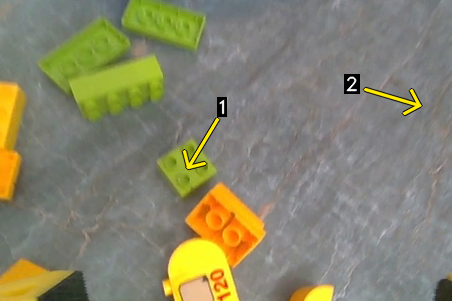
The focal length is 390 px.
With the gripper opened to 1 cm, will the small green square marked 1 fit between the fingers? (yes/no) No.
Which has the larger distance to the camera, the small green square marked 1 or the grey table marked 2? The grey table.
